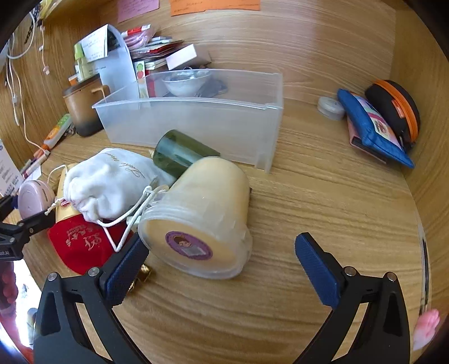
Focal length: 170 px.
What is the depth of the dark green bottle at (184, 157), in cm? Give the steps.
Actual size ≈ 3.8 cm
Opposite edges: (174, 177), (194, 139)
Size in pixels = sqrt((194 - 174)^2 + (177 - 139)^2) = 43 px
Depth = focal length * actual size / size in pixels = 170 * 3.8 / 43 = 15.0 cm
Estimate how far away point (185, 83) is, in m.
0.28
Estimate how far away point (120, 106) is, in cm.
17.1
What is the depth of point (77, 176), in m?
0.10
